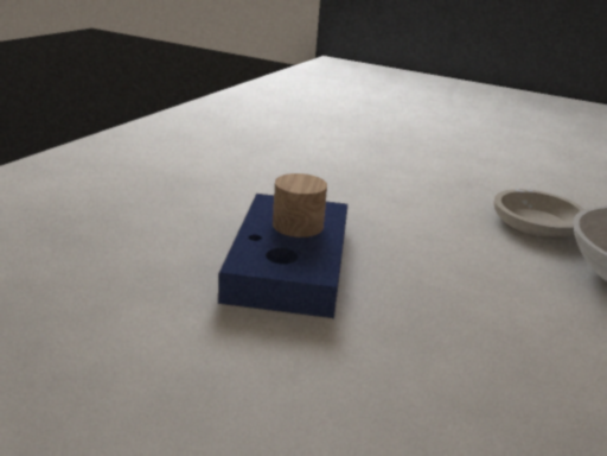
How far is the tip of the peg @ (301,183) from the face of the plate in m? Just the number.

0.024

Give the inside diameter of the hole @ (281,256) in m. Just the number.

0.016

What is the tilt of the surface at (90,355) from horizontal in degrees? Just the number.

0

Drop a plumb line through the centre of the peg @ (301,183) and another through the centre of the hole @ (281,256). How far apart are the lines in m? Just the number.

0.036

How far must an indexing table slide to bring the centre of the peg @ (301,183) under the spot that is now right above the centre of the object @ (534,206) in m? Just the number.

0.164

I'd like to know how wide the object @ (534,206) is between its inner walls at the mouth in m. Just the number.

0.049

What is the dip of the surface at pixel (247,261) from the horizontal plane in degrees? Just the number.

0

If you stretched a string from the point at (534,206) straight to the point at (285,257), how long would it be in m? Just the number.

0.195

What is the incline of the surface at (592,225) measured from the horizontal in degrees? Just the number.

62

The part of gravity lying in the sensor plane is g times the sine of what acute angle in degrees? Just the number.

64

